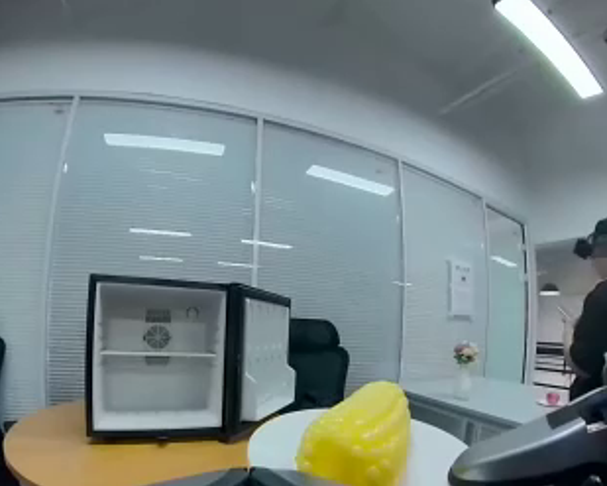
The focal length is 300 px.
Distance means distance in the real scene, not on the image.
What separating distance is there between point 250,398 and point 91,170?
137.1cm

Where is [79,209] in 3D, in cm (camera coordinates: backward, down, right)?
(-123.3, -22.3, -107.0)

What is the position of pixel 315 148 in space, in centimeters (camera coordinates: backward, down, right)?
(-196.1, -60.5, 8.2)

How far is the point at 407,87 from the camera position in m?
2.64

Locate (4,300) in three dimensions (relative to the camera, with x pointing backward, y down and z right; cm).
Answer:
(-95.1, 17.4, -137.6)

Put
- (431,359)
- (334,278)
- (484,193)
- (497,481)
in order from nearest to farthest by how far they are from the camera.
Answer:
(497,481) < (334,278) < (431,359) < (484,193)

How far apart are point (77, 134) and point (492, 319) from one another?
3.40 meters

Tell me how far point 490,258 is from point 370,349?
5.600ft

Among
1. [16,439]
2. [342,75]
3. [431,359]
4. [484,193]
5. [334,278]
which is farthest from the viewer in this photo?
[484,193]

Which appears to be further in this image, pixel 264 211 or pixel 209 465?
pixel 264 211

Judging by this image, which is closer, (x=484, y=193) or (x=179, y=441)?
(x=179, y=441)

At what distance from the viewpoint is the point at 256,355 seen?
837 mm

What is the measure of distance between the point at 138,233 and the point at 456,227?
2.38 metres

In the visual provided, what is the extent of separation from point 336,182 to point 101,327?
1.63m

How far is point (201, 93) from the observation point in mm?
1705

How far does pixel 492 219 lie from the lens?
2859 millimetres

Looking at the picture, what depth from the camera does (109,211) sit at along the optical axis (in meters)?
1.30

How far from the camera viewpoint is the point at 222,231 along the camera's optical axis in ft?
5.04

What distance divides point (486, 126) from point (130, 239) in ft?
12.08

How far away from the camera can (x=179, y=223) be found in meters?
1.44

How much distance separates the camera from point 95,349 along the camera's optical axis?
0.60 m

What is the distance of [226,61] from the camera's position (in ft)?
6.09

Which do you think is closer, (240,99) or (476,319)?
(240,99)
